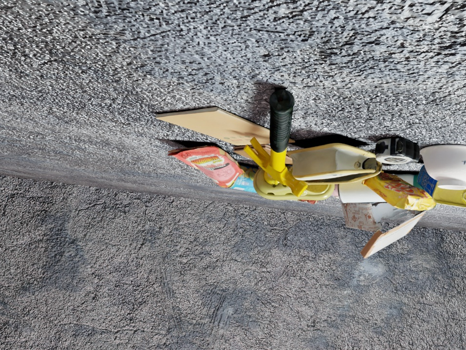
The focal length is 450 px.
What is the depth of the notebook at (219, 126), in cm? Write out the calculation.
Endpoints: (173, 111), (269, 143)
Actual size ≈ 17.9 cm
Apparent size = √((269 - 173)² + (143 - 111)²) = 101 px
Depth = focal length × actual size / apparent size = 450 × 17.9 / 101 = 79.8 cm
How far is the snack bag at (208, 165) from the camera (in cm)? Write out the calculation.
Endpoints: (170, 150), (230, 186)
Actual size ≈ 16.5 cm
Apparent size = √((230 - 170)² + (186 - 150)²) = 70 px
Depth = focal length × actual size / apparent size = 450 × 16.5 / 70 = 106.1 cm
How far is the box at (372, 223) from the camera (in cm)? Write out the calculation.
Endpoints: (342, 212), (425, 212)
Actual size ≈ 22.1 cm
Apparent size = 425 - 342 = 83 px
Depth = focal length × actual size / apparent size = 450 × 22.1 / 83 = 119.8 cm
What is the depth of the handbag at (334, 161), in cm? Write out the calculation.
Endpoints: (291, 173), (381, 164)
Actual size ≈ 17.3 cm
Apparent size = √((381 - 291)² + (173 - 164)²) = 90 px
Depth = focal length × actual size / apparent size = 450 × 17.3 / 90 = 86.5 cm
